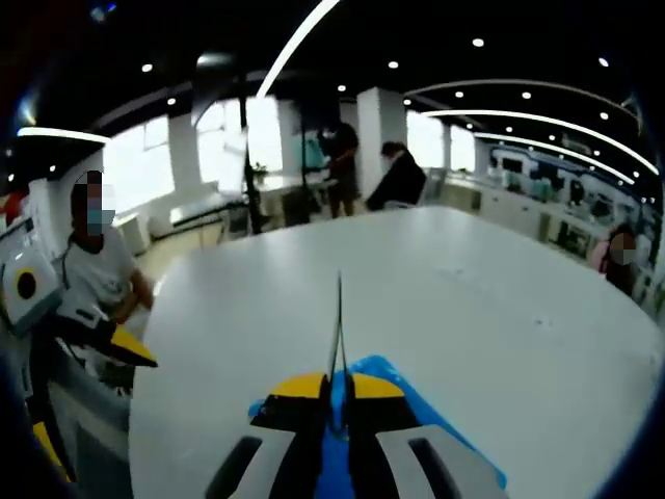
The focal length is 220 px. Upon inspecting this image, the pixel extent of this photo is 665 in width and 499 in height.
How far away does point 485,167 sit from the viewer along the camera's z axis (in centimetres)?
433.9

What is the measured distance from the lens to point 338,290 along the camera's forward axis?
0.372m

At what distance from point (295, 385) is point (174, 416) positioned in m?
0.206

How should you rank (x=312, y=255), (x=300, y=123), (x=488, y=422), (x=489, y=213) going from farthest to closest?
(x=489, y=213) → (x=300, y=123) → (x=312, y=255) → (x=488, y=422)

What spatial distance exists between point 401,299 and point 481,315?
0.455ft

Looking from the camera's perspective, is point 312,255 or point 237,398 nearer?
point 237,398

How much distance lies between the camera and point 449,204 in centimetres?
291.1

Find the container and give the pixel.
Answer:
(406, 389)

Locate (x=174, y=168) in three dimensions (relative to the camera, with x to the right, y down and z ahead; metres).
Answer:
(-2.728, -1.674, 2.730)

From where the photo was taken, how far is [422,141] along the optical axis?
12.759 feet

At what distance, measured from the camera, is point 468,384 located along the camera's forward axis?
189mm

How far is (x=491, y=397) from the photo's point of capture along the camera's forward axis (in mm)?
164

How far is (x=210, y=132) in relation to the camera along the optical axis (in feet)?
9.125

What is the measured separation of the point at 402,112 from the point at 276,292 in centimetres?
411.3

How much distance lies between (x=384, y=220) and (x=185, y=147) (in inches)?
149.81

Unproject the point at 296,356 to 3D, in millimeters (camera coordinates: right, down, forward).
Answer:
(-46, 108, 249)

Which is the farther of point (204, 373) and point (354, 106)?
point (354, 106)

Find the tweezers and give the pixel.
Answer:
(339, 317)

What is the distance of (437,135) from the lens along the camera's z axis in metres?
3.985
